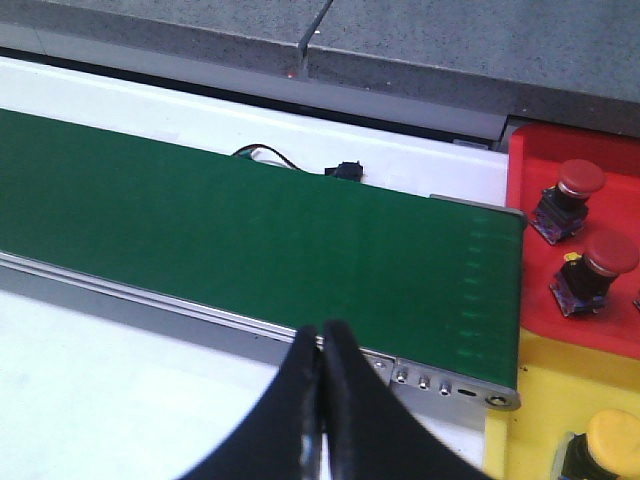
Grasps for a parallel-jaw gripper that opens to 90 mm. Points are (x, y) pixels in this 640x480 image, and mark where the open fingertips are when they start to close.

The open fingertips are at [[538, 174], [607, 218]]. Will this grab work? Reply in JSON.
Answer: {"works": true}

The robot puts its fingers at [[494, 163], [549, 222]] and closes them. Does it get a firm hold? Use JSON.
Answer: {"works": false, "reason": "misses"}

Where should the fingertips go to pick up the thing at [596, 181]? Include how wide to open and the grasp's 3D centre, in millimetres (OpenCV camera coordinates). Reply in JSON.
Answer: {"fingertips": [[536, 182], [603, 211]], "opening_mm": 59, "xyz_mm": [223, -29, 438]}

